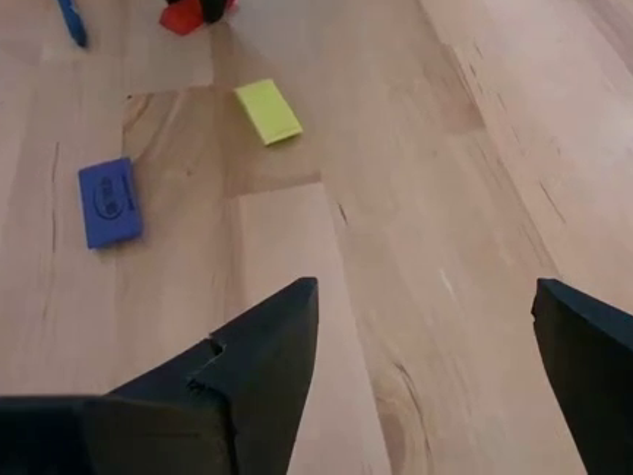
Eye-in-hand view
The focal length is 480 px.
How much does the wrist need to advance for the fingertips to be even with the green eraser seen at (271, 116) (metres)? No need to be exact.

0.15 meters

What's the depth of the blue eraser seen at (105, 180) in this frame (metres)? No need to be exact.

0.21 meters

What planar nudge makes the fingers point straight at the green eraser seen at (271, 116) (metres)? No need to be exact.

Left 0.07 meters, up 0.02 meters

